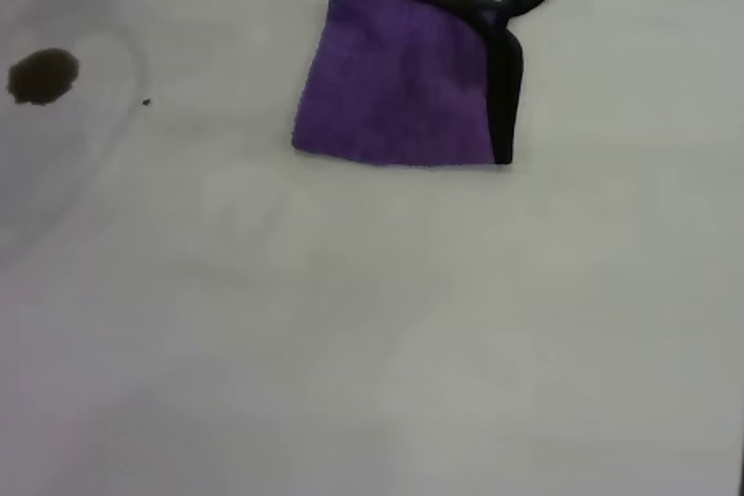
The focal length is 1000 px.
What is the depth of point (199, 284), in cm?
50.2
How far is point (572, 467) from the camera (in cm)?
45.6
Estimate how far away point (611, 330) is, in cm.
49.1
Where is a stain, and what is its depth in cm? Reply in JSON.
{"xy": [48, 71], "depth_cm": 57.0}
